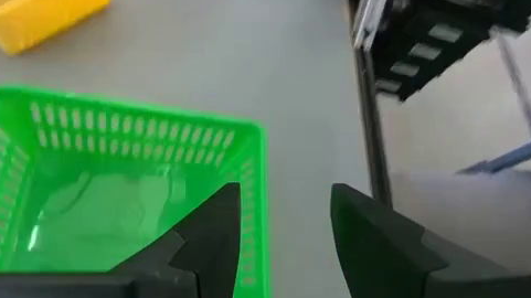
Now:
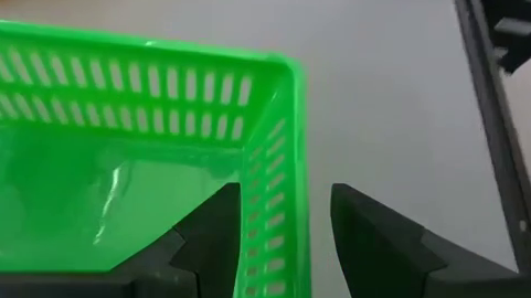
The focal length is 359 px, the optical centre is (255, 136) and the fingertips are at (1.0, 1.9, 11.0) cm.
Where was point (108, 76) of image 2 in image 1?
[140, 127]
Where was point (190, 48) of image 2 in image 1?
[199, 114]
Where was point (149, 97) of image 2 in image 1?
[168, 140]
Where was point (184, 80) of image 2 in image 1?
[192, 132]
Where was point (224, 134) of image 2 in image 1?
[210, 162]
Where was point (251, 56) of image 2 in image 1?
[235, 121]
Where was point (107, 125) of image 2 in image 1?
[133, 154]
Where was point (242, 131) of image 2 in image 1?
[221, 161]
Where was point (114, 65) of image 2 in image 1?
[150, 122]
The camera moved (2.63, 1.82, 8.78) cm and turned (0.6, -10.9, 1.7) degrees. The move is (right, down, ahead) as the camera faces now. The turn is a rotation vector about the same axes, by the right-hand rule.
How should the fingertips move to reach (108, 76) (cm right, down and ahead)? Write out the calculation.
Same point in image 1: (140, 127)
Lens distortion: small
Without the rotation = (140, 127) rotated by (-0.6, 10.9, -1.7) degrees = (212, 133)
Parallax in x = 212 - 108 = 104 px
Pixels from centre = 212 - 255 = -43 px
Depth = (focal length * move right - pixels from centre * move ahead) / parallax = (359 * 2.63 - (-43) * 8.78) / 104 = (944.17 - (-377.54)) / 104 = 1321.71 / 104 = 12.7 cm
Right of the camera = (x - centre x) * depth / focal length = (108 - 255) * 12.7 / 359 = -5.2 cm
Down from the camera = (y - centre y) * depth / focal length = (76 - 136) * 12.7 / 359 = -2.1 cm
Offset = (right, down, depth) - fingertips = (-5.2, -2.1, 12.7) - (1.0, 1.9, 11.0) = (-6.2, -4.0, 1.7) cm
Between the fingers? no
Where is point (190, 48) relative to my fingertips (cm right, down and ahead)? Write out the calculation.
Same point in image 1: (199, 114)
Lens distortion: small
Without the rotation = (199, 114) rotated by (-0.6, 10.9, -1.7) degrees = (267, 119)
Parallax in x = 267 - 190 = 77 px
Pixels from centre = 267 - 255 = 12 px
Depth = (focal length * move right - pixels from centre * move ahead) / parallax = (359 * 2.63 - 12 * 8.78) / 77 = (944.17 - 105.36) / 77 = 838.81 / 77 = 10.9 cm
Right of the camera = (x - centre x) * depth / focal length = (190 - 255) * 10.9 / 359 = -2.0 cm
Down from the camera = (y - centre y) * depth / focal length = (48 - 136) * 10.9 / 359 = -2.7 cm
Offset = (right, down, depth) - fingertips = (-2.0, -2.7, 10.9) - (1.0, 1.9, 11.0) = (-3.0, -4.6, -0.1) cm
Between the fingers? no
